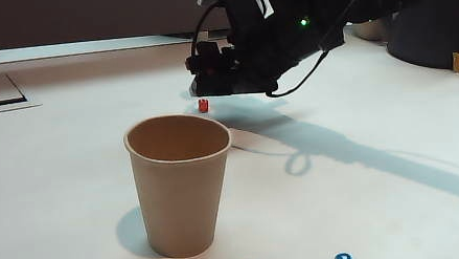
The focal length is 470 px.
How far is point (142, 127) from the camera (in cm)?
35.5
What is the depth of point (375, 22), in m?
0.95
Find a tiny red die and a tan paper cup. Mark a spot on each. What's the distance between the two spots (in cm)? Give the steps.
Tiny red die: at (203, 106), depth ≈ 60.6 cm
Tan paper cup: at (178, 186), depth ≈ 32.7 cm
Difference across the image ≈ 10.8 cm
Depth difference = 60.6 - 32.7 = 27.9 cm
Total distance = √(difference across the image² + depth difference²) = √(10.8² + 27.9²) = 29.9 cm
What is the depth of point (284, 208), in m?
0.45
